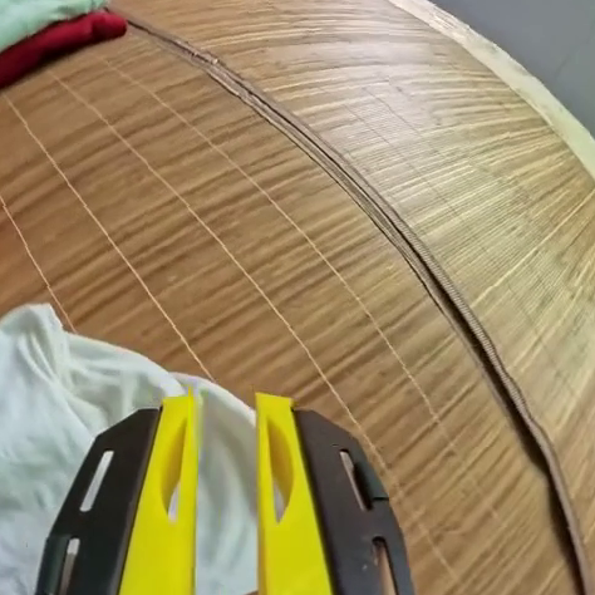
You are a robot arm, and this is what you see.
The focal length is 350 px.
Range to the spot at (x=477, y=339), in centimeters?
~29.8 centimeters
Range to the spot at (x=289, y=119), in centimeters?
~35.9 centimeters
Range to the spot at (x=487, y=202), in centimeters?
~39.0 centimeters
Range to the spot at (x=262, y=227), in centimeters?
~28.7 centimeters
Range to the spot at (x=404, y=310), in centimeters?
~28.8 centimeters
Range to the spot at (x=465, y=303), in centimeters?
~30.9 centimeters
